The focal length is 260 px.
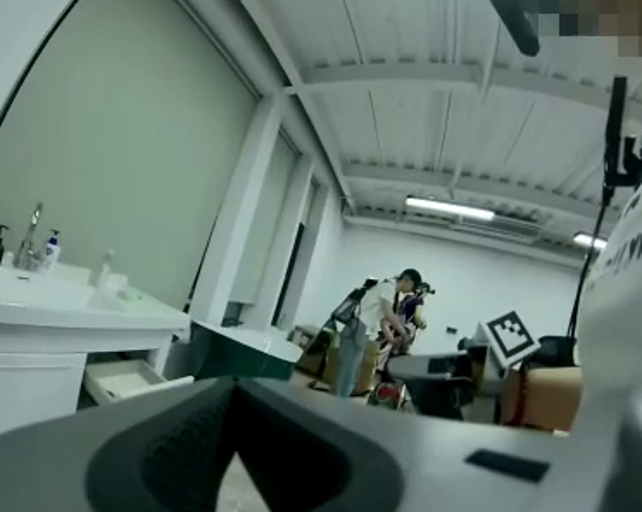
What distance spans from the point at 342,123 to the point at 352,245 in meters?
2.429

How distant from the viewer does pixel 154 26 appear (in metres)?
0.960

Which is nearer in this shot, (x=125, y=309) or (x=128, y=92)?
(x=125, y=309)

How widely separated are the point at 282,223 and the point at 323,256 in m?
1.354

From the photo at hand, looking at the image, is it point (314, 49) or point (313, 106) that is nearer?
point (314, 49)

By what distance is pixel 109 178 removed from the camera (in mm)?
984

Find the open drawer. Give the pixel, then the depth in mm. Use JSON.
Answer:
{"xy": [132, 376], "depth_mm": 718}

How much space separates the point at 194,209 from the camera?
163.4 cm

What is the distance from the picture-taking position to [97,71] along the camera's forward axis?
763 mm

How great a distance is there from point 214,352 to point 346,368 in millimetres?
1339

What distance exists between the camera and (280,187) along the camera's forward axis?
271.7cm

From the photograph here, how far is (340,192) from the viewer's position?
4.217 m

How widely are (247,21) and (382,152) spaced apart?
7.100ft

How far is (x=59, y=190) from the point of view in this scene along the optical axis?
2.467ft

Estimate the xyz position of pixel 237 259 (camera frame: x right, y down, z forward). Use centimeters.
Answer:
(-64.6, 2.9, 196.3)

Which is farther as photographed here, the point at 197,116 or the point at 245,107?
the point at 245,107

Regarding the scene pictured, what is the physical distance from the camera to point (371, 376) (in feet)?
9.879

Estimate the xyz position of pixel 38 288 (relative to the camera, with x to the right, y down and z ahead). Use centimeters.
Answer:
(-80.4, 10.6, 46.9)
